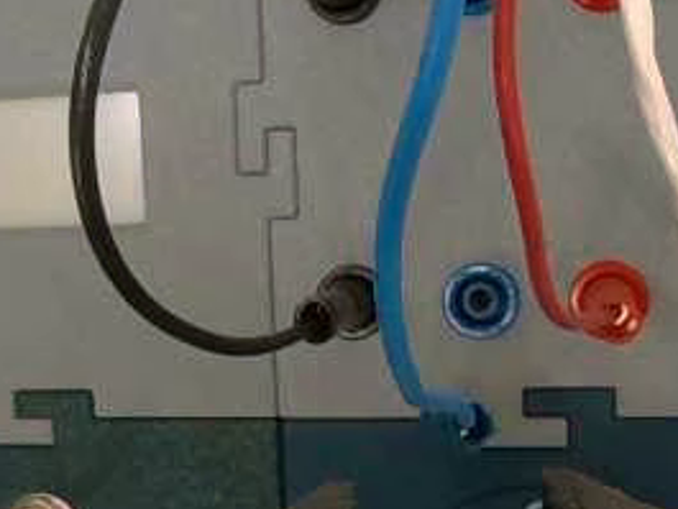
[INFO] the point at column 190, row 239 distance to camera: 20.8 centimetres.
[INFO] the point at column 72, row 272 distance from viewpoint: 21.3 centimetres.
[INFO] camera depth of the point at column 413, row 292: 19.8 centimetres.
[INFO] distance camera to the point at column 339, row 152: 20.0 centimetres.
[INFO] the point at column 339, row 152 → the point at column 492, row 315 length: 4.1 centimetres.
